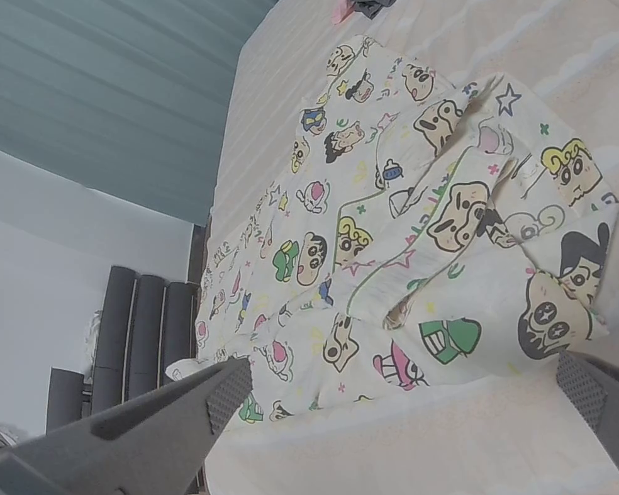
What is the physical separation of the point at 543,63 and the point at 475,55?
0.07m

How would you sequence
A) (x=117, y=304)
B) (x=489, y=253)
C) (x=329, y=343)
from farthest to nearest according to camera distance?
1. (x=117, y=304)
2. (x=329, y=343)
3. (x=489, y=253)

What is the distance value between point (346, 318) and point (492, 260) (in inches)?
5.22

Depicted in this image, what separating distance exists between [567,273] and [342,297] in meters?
0.15

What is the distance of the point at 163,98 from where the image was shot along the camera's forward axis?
5.302 ft

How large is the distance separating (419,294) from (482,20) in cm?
26.4

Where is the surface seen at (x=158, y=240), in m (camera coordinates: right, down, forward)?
(-1.012, -0.026, 2.181)

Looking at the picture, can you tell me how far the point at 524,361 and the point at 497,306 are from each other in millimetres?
32

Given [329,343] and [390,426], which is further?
[329,343]

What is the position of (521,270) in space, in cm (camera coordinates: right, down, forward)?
(10.0, 1.4, 13.5)

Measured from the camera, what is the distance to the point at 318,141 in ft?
1.27

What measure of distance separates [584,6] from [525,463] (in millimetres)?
320

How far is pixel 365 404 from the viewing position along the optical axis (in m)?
0.23

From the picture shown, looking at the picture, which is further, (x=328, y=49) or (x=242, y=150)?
(x=242, y=150)

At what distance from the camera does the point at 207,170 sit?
206.8 centimetres

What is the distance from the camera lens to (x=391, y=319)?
19.6 centimetres

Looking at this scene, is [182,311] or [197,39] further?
[182,311]

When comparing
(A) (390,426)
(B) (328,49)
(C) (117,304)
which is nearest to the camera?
(A) (390,426)

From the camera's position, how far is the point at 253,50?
3.407 ft

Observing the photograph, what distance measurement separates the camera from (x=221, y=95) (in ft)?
5.40

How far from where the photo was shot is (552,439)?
0.425 feet

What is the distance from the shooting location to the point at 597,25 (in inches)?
5.34

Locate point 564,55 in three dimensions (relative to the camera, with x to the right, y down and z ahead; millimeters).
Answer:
(178, -137, 159)
